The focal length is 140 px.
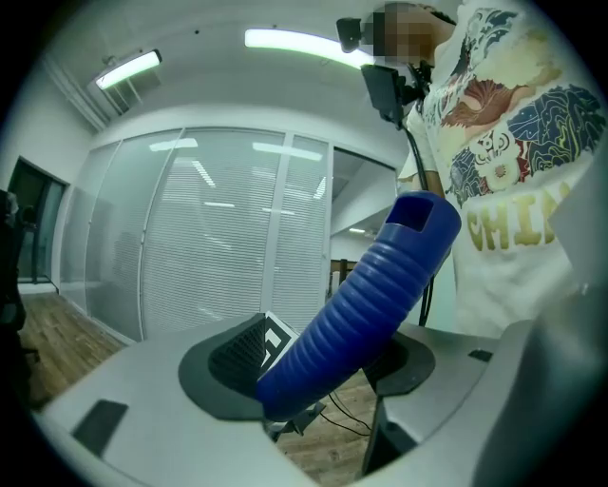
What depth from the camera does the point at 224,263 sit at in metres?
1.079

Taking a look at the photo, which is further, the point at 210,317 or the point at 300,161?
the point at 300,161

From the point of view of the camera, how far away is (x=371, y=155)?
156.9 cm

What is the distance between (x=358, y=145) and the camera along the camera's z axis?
154.4 centimetres

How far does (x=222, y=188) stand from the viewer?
1.145m

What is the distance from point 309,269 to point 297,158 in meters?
1.111

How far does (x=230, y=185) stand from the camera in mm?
1163

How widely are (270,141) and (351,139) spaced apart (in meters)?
0.986

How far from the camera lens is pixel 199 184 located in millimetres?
1099

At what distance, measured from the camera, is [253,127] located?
125.7 centimetres

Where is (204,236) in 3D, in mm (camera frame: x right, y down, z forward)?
(-890, -50, 1065)

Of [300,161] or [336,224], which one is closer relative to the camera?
[300,161]

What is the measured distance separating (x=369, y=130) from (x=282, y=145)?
1296 millimetres

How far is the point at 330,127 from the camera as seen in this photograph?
1.488 metres

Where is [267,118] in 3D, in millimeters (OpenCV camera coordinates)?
(-484, -1441, 1325)

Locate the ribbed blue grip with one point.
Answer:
(366, 300)

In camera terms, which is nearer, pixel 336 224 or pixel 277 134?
pixel 277 134

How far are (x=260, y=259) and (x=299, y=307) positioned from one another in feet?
1.748
